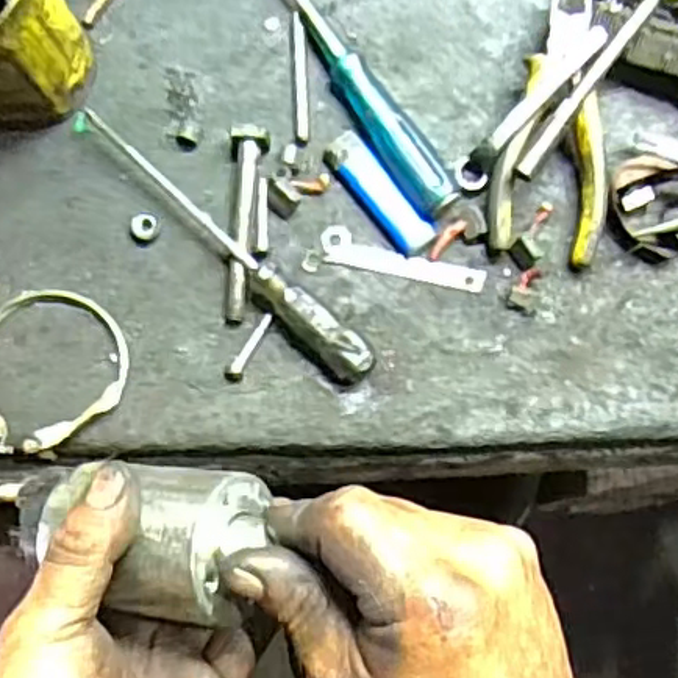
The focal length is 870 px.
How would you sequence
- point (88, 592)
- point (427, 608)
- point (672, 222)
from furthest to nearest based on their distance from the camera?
point (672, 222) → point (88, 592) → point (427, 608)

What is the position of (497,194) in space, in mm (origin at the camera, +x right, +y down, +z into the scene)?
(90, -81, 498)

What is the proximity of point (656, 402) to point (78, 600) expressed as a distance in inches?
13.34

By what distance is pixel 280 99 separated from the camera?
520 mm

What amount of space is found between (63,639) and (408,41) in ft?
1.275

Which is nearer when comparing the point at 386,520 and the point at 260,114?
the point at 386,520

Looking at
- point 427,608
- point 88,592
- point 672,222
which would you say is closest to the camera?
point 427,608

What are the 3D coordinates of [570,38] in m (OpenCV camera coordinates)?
(0.128, -0.165, 0.493)

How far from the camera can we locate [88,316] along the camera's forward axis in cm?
50.2

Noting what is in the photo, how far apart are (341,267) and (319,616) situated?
0.266 m

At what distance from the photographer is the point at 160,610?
296 millimetres

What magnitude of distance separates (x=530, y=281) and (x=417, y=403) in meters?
0.096

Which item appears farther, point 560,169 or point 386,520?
point 560,169

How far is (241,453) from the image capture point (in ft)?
1.631

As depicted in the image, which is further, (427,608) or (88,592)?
(88,592)

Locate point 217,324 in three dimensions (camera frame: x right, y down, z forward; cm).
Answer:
(-6.9, -0.8, 50.4)

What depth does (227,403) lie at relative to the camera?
19.38 inches

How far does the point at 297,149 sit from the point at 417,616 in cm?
33.2

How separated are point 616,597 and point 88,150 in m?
1.002

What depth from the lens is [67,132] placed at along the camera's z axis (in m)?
0.519

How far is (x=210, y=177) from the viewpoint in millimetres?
516

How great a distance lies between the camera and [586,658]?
1.204 m

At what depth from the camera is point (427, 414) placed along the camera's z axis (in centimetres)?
48.8
